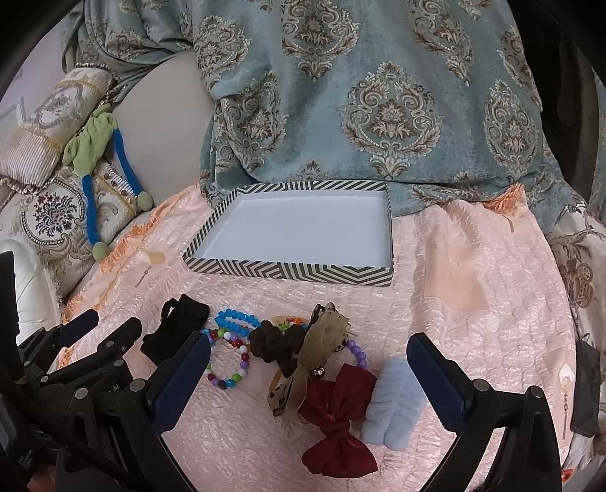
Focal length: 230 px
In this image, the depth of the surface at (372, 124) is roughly sixteen inches.
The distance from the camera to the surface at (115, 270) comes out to seventeen inches.
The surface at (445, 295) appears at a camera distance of ten inches.
